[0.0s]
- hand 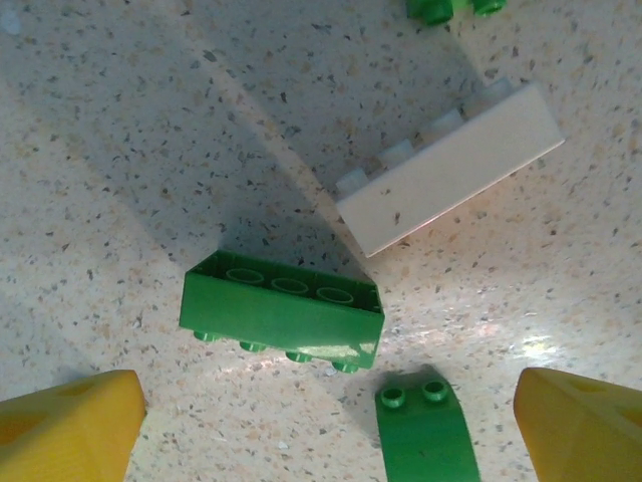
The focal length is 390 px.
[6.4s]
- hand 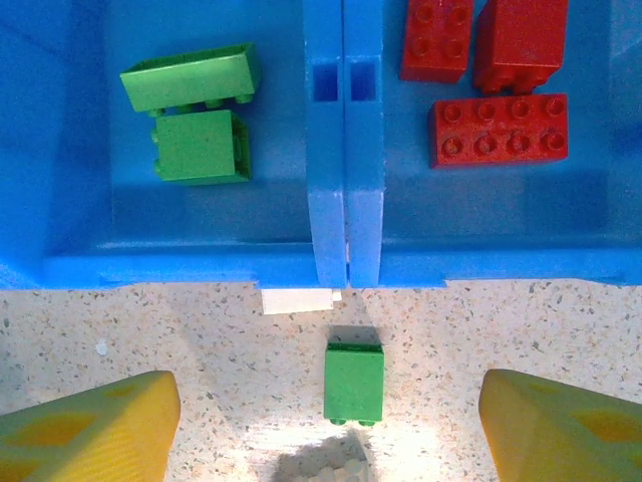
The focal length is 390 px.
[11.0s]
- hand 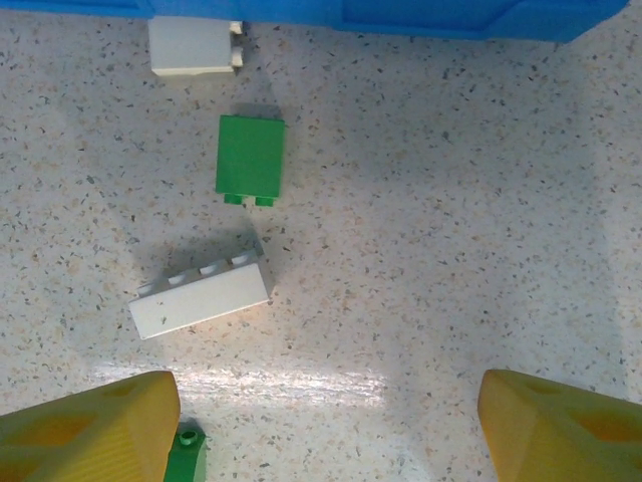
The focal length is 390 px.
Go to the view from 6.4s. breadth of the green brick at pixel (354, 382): 3.2 cm
